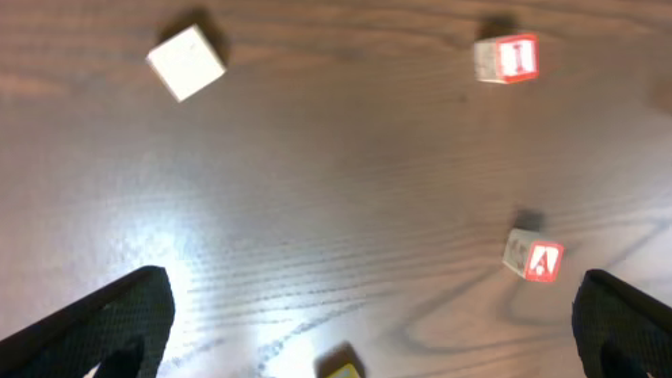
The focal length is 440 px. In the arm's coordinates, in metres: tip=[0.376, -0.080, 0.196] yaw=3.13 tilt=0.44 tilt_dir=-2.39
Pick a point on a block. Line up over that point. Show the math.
Block: at (183, 60)
Going straight down, the gripper lands at: (264, 139)
Gap right in the image ≈ -0.046 m
Gap up in the image ≈ 0.050 m
Image right, in the arm's axes = (cos(yaw), sin(yaw)) = (cos(3.13), sin(3.13)) = (-1.000, 0.012)
Image up, in the arm's axes = (-sin(yaw), cos(yaw)) = (-0.012, -1.000)
Move = gap right × image right + gap up × image up = -0.046 × (-1.000, 0.012) + 0.050 × (-0.012, -1.000) = (0.045, -0.051) m
Target = tip + move = (0.376, -0.080) + (0.045, -0.051) = (0.421, -0.131) m
Distance to move = √(0.045² + (-0.051)²) = 0.068 m
Already lined up (within 0.02 m)? 0.068 ≥ 0.02, so no
